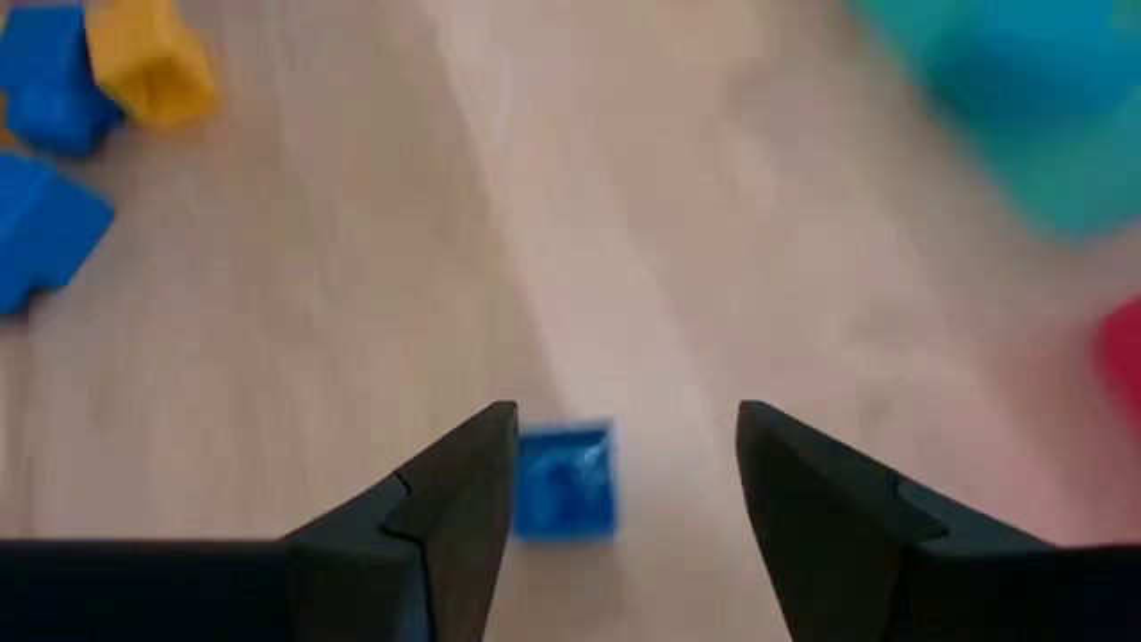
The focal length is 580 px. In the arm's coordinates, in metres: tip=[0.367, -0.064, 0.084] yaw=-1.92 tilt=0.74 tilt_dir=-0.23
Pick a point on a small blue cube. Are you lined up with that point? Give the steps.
Small blue cube: at (569, 480)
Spot straight below the gripper: (634, 477)
Offset right in the picture: about -0.019 m
Offset up in the picture: about -0.003 m
Picture right, in the arm's axes = (cos(yaw), sin(yaw)) = (cos(-1.92), sin(-1.92)) = (-0.342, -0.940)
Picture up, in the arm's axes = (-sin(yaw), cos(yaw)) = (0.940, -0.342)
Move = offset right * picture right + offset up * picture up = -0.019 * (-0.342, -0.940) + (-0.003) * (0.940, -0.342) = (0.004, 0.019) m
New position = tip + move = (0.367, -0.064) + (0.004, 0.019) = (0.371, -0.045) m
Distance to move = sqrt(0.004^2 + 0.019^2) = 0.019 m
Lined up (within 0.02 m)? 0.019 < 0.02, so yes
